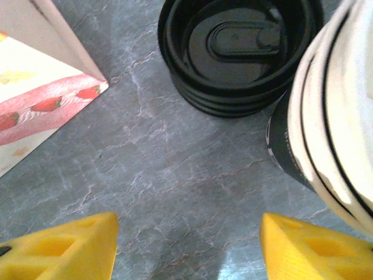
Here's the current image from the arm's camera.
### what's the forward distance to the black lids at pixel (239, 52) from the fingertips along the approach axis
In inches, please. Use a full sentence.
Along the gripper's pointing direction, the black lids at pixel (239, 52) lie ahead of the fingertips by 3.2 in.

### Do I correct left or right to get aligned with the black lids at pixel (239, 52)? Use a full sentence.
For alignment with the black lids at pixel (239, 52), the direction of travel is right.

### In the camera on the hand, the black lids at pixel (239, 52) are how much up or down from the gripper center line in inches? Use a full sentence.
The end-effector-frame vertical offset from the gripper line to the black lids at pixel (239, 52) comes out to 2.3 in up.

